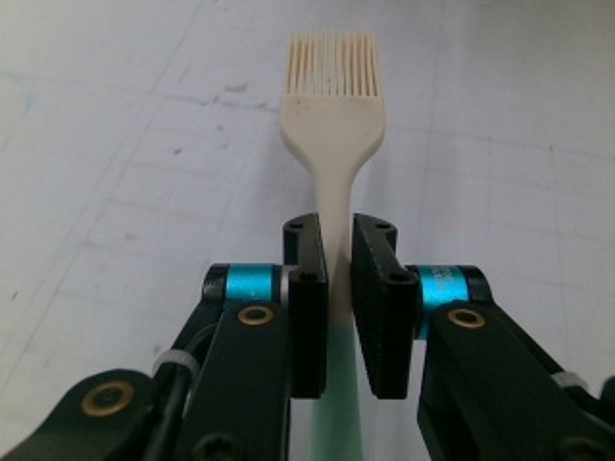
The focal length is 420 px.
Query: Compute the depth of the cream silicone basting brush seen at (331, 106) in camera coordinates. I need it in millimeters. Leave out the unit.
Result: 123
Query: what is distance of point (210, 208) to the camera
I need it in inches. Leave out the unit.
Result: 6.3
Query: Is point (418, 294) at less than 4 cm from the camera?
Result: no
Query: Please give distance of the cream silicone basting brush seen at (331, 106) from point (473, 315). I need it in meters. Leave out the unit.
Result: 0.075
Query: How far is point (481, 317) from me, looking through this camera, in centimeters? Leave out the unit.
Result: 7.1
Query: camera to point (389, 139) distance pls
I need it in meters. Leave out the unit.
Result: 0.176
